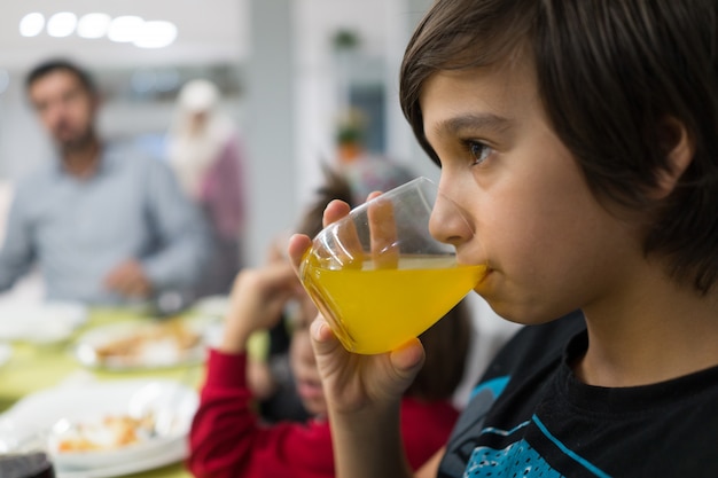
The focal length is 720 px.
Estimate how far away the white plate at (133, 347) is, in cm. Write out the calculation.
Edges: (76, 349), (204, 341)
Physical span ≈ 33.0 cm
Span in pixels = √((204 - 76)² + (349 - 341)²) = 128 px
Distance from the camera = focal length × physical span / span in pixels = 720 × 33.0 / 128 = 185.6 cm
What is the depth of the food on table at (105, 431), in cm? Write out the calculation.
Edges: (56, 442), (154, 424)
Physical span ≈ 17.4 cm
Span in pixels = √((154 - 56)² + (442 - 424)²) = 100 px
Distance from the camera = focal length × physical span / span in pixels = 720 × 17.4 / 100 = 125.3 cm
